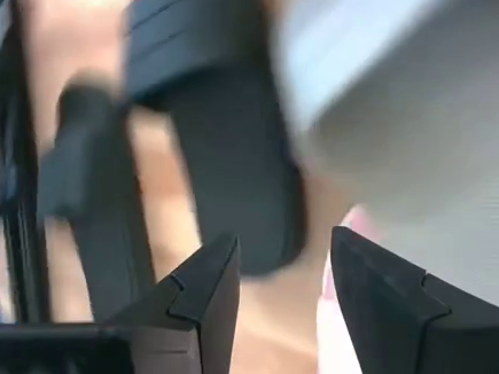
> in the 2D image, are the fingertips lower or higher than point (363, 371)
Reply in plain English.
In the 2D image, the fingertips appear higher than point (363, 371).
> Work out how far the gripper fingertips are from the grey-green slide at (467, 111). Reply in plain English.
Distance from the fingertips to the grey-green slide at (467, 111): 7.1 centimetres.
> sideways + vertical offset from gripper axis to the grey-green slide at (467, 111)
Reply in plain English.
It's 5.7 centimetres to the right and 3.5 centimetres up in the gripper's frame.
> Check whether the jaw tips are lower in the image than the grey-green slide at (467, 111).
Yes.
